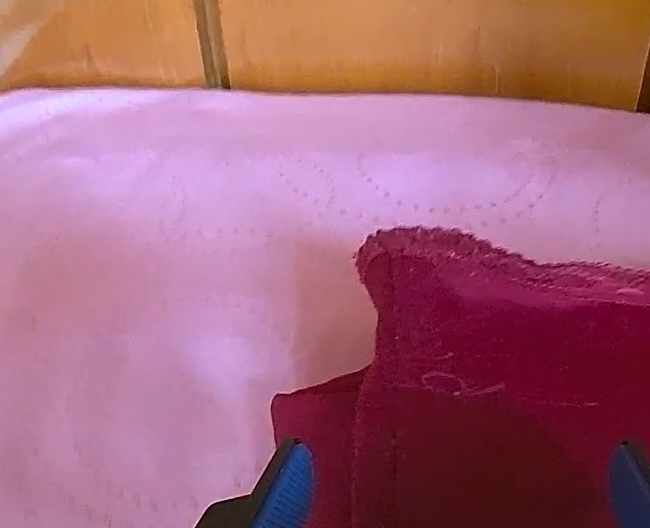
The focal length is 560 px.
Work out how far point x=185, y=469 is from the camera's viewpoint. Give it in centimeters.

Roughly 16.9 cm.

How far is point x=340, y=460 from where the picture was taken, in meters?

About 0.156 m from the camera.

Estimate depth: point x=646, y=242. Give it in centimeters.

That's 24.6 cm.

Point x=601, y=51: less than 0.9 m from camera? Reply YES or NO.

YES

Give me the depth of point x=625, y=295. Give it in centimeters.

16.6 cm.

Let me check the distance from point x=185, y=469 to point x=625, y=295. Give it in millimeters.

Estimated: 154 mm.

